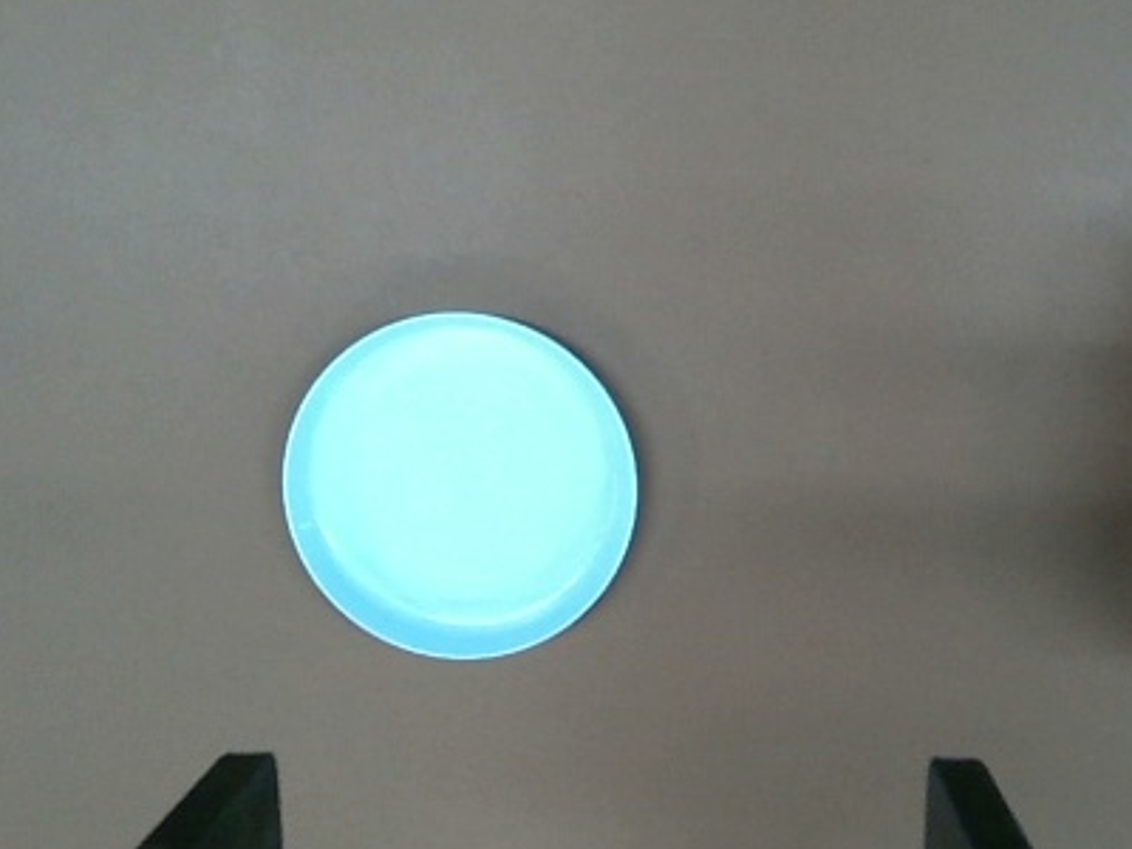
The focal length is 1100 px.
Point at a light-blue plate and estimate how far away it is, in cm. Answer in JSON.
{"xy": [457, 451], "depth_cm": 58.8}
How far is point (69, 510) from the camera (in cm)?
59.7
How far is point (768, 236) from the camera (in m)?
0.576
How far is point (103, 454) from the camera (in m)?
0.592
